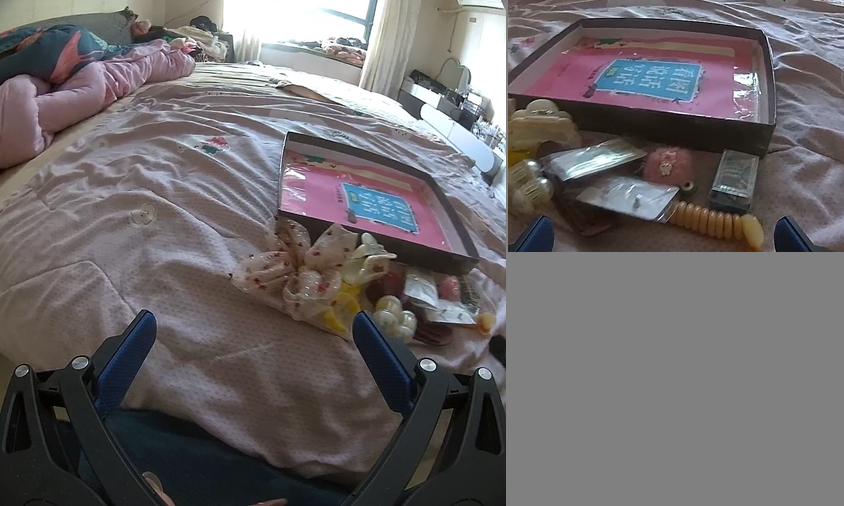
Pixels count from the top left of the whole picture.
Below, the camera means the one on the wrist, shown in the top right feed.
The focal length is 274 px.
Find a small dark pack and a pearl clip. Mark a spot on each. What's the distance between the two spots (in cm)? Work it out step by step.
Small dark pack: pixel (733, 183), depth: about 18.9 cm
Pearl clip: pixel (528, 188), depth: about 18.1 cm
Gap in the image plane: about 14.9 cm
Depth gap = 18.9 - 18.1 = 0.8 cm
Straight-line distance = sqrt(gap in the image plane^2 + depth gap^2) = sqrt(14.9^2 + 0.8^2) = 14.9 cm
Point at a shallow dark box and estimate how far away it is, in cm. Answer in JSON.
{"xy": [680, 122], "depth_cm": 22.7}
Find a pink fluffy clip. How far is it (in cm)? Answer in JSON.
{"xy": [666, 164], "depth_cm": 19.9}
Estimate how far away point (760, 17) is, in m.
0.50
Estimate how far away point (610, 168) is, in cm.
19.8
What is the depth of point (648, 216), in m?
0.16
